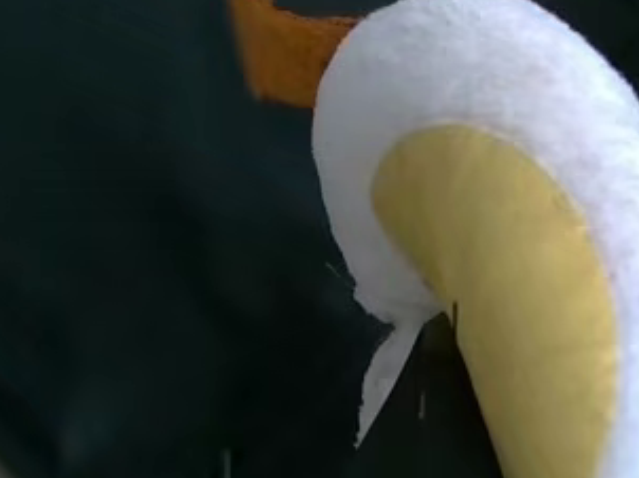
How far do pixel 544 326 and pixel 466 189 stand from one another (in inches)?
0.52

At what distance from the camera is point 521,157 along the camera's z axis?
62 mm

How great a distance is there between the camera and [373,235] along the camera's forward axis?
0.085 meters

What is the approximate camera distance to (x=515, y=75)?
0.216 ft

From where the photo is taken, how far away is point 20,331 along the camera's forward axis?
0.601 feet

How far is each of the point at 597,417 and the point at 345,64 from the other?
44mm

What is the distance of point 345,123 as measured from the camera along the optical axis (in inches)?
3.29

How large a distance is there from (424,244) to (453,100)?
0.012 metres

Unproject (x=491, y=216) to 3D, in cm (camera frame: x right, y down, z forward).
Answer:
(1.3, -0.2, 6.2)

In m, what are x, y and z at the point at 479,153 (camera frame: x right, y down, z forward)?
(0.013, -0.007, 0.065)

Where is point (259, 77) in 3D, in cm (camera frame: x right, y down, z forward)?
(-0.8, -2.1, 11.2)

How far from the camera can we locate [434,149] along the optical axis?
0.228 ft

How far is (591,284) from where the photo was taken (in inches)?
2.24

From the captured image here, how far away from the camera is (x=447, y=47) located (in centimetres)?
7.1

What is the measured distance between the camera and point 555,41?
67 mm
